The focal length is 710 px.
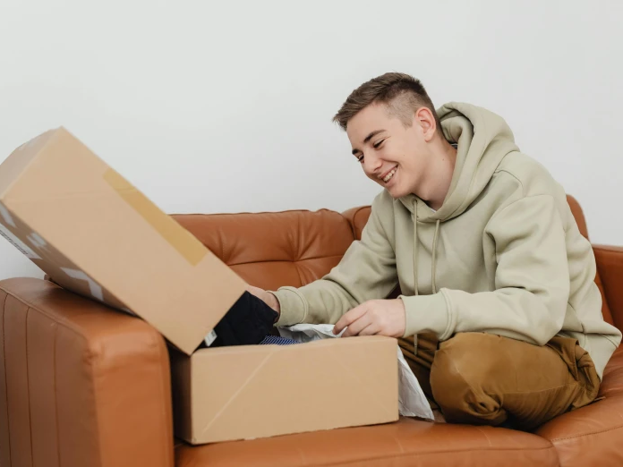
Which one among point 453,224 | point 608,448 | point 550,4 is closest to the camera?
point 608,448

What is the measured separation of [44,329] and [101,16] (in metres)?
1.15

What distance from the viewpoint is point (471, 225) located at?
1684mm

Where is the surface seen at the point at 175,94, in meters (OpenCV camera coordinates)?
(-0.42, -0.43, 2.17)

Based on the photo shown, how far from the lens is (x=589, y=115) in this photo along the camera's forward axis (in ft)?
9.01

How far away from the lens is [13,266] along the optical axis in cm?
201

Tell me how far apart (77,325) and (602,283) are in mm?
1573

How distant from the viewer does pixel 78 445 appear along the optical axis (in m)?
1.12

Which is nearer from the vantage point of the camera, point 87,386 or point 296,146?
point 87,386

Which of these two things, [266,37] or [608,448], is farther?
[266,37]

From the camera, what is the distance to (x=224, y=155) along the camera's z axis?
7.39 ft

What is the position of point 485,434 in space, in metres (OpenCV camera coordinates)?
(0.32, 0.37, 1.28)

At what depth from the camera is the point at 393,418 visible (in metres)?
1.34

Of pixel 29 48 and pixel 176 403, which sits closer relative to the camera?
pixel 176 403

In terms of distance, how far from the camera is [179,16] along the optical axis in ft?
7.11

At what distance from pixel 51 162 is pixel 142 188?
1.04 metres

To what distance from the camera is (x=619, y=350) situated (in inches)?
77.7

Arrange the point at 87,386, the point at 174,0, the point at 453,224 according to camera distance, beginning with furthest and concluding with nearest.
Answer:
the point at 174,0
the point at 453,224
the point at 87,386

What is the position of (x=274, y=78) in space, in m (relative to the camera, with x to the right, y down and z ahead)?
(-0.12, -0.51, 2.31)

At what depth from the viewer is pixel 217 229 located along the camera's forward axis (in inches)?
76.4

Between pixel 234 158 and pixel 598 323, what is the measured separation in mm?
1192

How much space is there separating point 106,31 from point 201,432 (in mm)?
1338

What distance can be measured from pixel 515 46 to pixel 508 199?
4.16 feet
